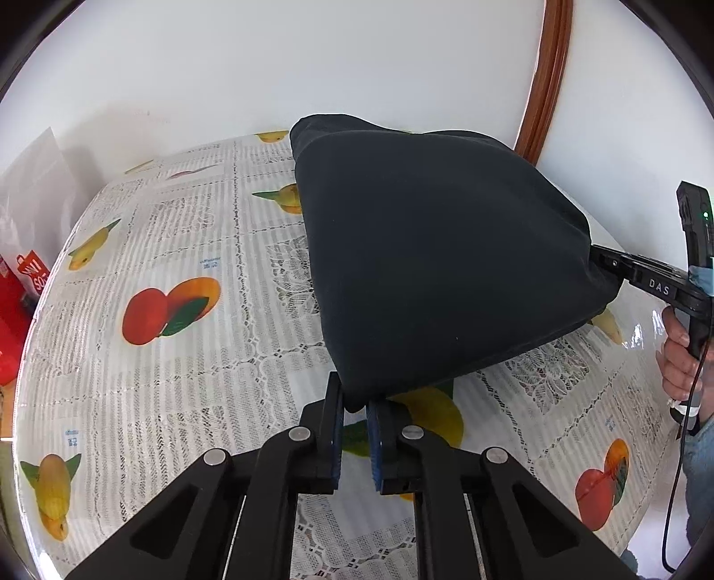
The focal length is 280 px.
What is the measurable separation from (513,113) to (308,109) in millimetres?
547

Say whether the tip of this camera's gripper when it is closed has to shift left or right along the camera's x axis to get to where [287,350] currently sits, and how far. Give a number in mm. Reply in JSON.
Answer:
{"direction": "left", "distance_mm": 37}

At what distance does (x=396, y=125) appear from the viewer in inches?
18.41

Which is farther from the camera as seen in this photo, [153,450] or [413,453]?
[153,450]

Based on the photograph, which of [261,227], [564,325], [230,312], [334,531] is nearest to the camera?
[334,531]

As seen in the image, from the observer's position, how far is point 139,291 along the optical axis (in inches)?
6.62

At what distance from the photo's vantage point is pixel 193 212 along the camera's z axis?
0.235 m

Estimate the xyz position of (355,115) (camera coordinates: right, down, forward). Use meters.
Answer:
(0.005, -0.368, 0.428)

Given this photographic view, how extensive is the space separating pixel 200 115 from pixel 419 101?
0.424 m

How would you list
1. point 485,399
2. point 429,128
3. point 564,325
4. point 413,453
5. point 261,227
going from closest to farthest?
1. point 413,453
2. point 564,325
3. point 485,399
4. point 261,227
5. point 429,128

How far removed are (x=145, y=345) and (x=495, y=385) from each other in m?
0.224

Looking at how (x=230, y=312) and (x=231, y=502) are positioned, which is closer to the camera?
(x=231, y=502)

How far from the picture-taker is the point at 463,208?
0.464 ft

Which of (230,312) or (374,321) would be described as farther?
(230,312)

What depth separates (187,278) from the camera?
0.180 metres

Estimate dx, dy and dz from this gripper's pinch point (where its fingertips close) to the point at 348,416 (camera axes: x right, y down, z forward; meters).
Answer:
(-0.002, 0.020, 0.001)

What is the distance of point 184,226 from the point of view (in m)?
0.219

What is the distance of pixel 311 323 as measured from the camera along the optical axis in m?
0.167

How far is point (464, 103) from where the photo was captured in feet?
1.501

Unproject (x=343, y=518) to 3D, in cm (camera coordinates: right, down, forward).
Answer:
(-0.4, 9.4, 9.7)

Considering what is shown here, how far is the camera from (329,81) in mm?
359

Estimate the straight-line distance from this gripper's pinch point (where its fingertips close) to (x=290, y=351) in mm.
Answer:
43

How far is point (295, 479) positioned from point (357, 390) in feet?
0.140

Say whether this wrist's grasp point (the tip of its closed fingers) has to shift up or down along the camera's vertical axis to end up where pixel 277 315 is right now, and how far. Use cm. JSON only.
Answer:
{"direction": "up", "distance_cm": 3.1}

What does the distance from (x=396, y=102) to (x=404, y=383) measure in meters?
0.552

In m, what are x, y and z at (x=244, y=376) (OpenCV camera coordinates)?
(-0.059, 0.037, 0.139)

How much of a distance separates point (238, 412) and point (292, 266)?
11.0 cm
